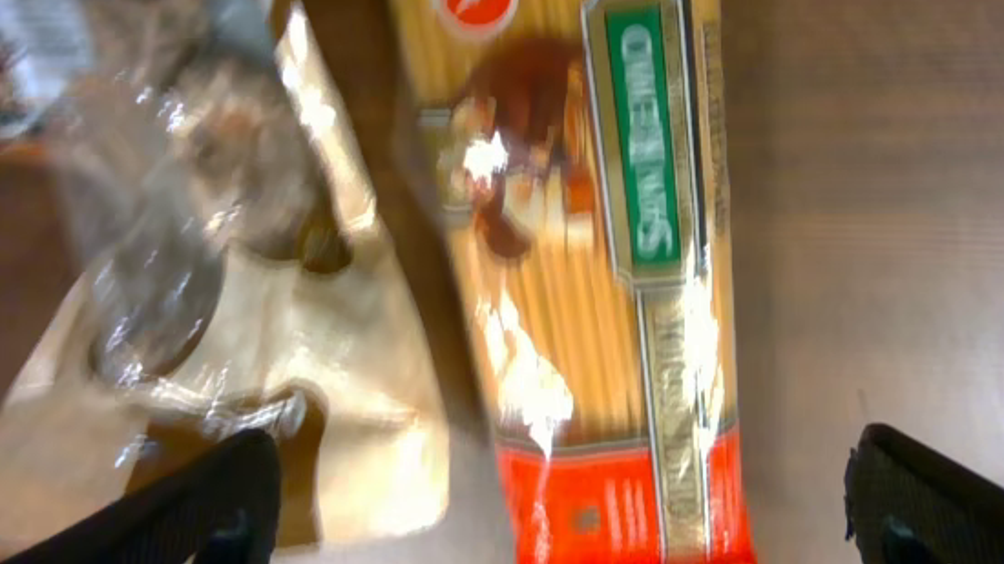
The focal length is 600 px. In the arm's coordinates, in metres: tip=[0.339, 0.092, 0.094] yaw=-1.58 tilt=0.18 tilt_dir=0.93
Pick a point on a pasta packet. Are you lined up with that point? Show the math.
Pasta packet: pixel (601, 196)
Spot straight below the gripper: (621, 284)
Gap right in the image ~ -0.005 m
Gap up in the image ~ 0.025 m
Image right, in the arm's axes = (cos(yaw), sin(yaw)) = (cos(-1.58), sin(-1.58)) = (-0.009, -1.000)
Image up, in the arm's axes = (-sin(yaw), cos(yaw)) = (1.000, -0.009)
Move = gap right * image right + gap up * image up = -0.005 * (-0.009, -1.000) + 0.025 * (1.000, -0.009) = (0.025, 0.005) m
Goal = tip + move = (0.339, 0.092) + (0.025, 0.005) = (0.364, 0.097) m
Distance to move = sqrt(0.025**2 + 0.005**2) = 0.025 m
Lined up (within 0.02 m)? 0.025 >= 0.02, so no
